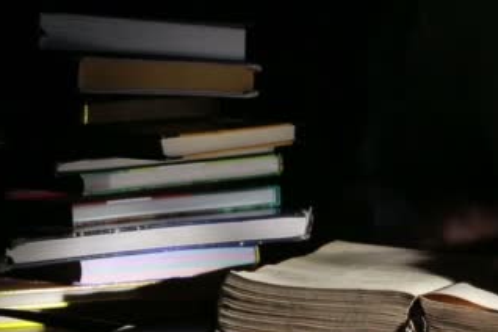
How long is the white book at (162, 238) physically (m)?
Approx. 0.26m.
please estimate depth for the white book at (162, 238)
Use m.
Approx. 1.54m.
Which one's nearer, the open book at (429, 312) or the stack of books at (140, 163)?
The open book.
How much distance lies between the stack of books at (140, 163) and the open book at (429, 312), point to point (m)?
Approx. 0.35m.
